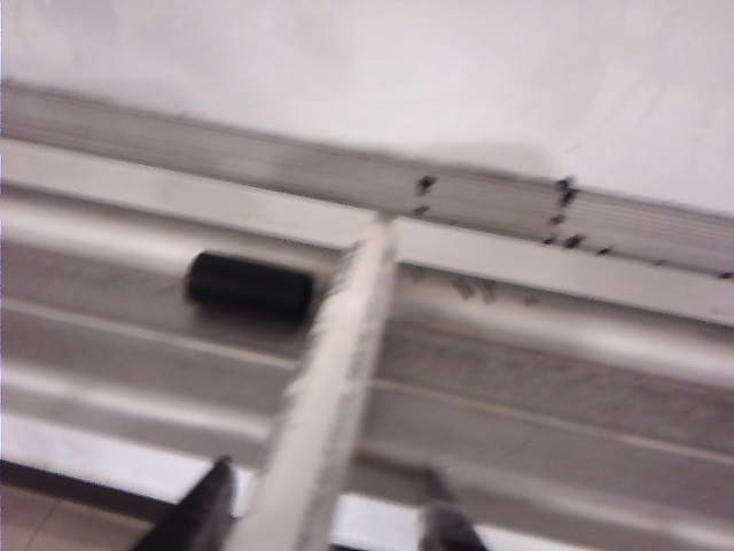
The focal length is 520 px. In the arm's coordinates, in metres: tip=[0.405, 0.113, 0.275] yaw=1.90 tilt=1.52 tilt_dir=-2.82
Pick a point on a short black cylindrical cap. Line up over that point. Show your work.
Short black cylindrical cap: at (250, 286)
Where the gripper would land: (324, 476)
Gap right in the image ≈ -0.025 m
Gap up in the image ≈ 0.054 m
Image right, in the arm's axes = (cos(yaw), sin(yaw)) = (cos(1.90), sin(1.90)) = (-0.323, 0.946)
Image up, in the arm's axes = (-sin(yaw), cos(yaw)) = (-0.946, -0.323)
Move = gap right × image right + gap up × image up = -0.025 × (-0.323, 0.946) + 0.054 × (-0.946, -0.323) = (-0.043, -0.041) m
Target = tip + move = (0.405, 0.113) + (-0.043, -0.041) = (0.362, 0.072) m
Length of the move = √((-0.043)² + (-0.041)²) = 0.059 m
Lined up to begin with (within 0.02 m)? 0.059 ≥ 0.02, so no
